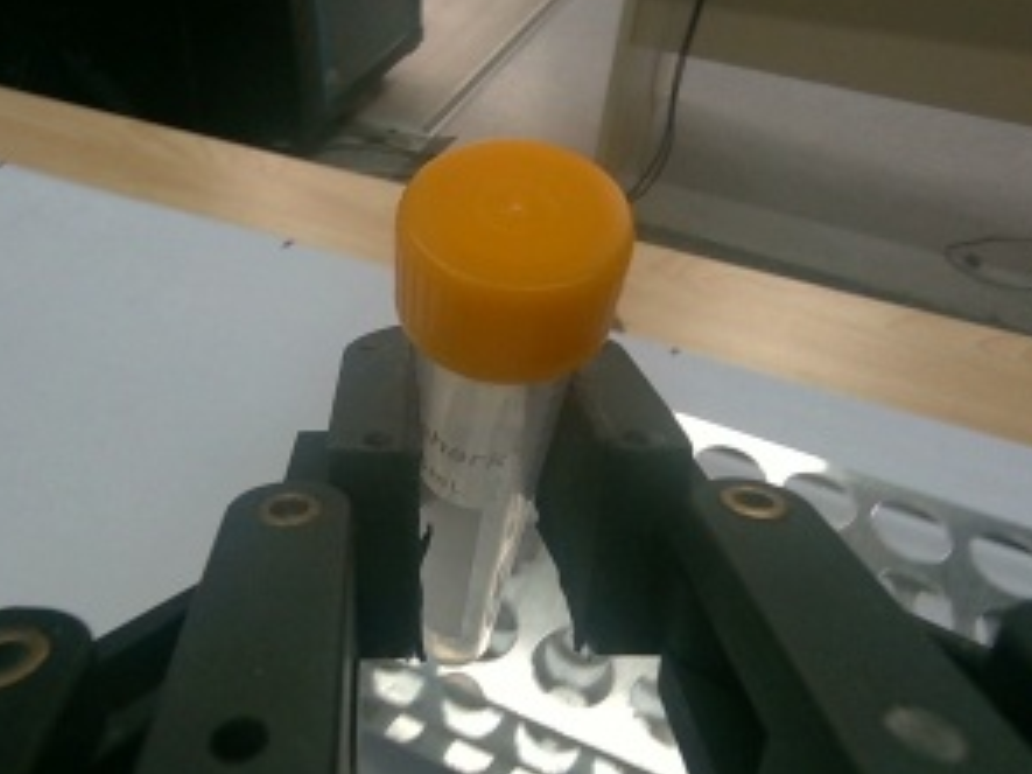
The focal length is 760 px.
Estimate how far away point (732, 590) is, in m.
0.063
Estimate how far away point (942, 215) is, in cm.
160.9
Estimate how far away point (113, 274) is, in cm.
38.2
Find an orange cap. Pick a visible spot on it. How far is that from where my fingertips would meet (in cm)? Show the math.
Where the fingertips would meet: pixel (482, 443), depth ≈ 11.2 cm
Orange cap: pixel (512, 215), depth ≈ 5.8 cm
Ahead = object depth - fingertip depth = 5.8 - 11.2 = -5.4 cm
Right of the fingertips ≈ -0.2 cm
Down from the fingertips ≈ -2.1 cm
Distance = √(ahead² + right² + down²) = √((-5.4)² + (-0.2)² + (-2.1)²) = 5.8 cm
